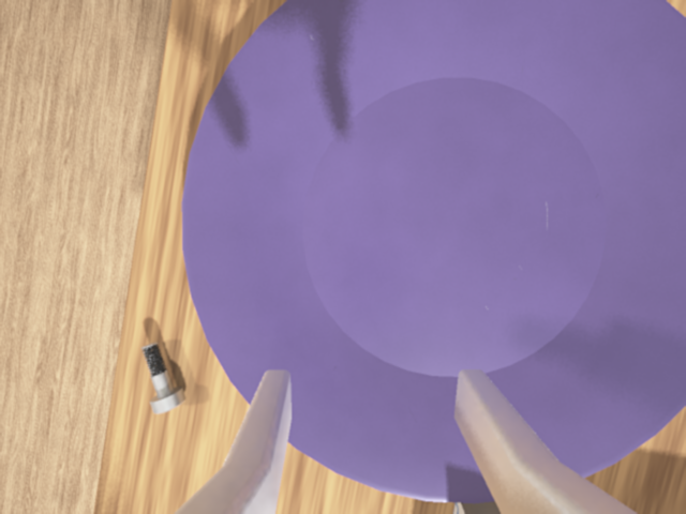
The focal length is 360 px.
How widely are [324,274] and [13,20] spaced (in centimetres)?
138.3

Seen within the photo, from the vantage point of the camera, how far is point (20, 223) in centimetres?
102.1

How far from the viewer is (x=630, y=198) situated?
0.526 ft

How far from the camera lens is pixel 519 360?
0.170m

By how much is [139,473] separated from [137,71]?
1.104 meters

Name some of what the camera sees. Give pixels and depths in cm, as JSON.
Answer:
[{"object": "plate", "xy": [448, 227], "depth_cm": 16.8}, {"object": "bolt", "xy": [161, 381], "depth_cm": 17.3}]

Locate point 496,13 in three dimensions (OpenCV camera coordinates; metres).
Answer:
(0.066, -0.105, 0.154)

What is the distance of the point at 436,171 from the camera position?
0.167 meters

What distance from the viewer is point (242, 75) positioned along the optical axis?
0.155m

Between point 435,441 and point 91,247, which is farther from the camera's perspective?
point 91,247

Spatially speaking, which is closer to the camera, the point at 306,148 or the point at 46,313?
the point at 306,148

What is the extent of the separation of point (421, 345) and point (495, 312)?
38mm

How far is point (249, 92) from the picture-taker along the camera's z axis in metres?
0.157

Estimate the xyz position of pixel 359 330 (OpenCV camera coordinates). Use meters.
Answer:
(0.008, 0.036, 0.173)

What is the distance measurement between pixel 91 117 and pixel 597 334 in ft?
4.054

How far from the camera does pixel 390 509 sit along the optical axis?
0.182m

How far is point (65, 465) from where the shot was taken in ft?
3.469

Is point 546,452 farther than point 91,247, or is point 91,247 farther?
point 91,247
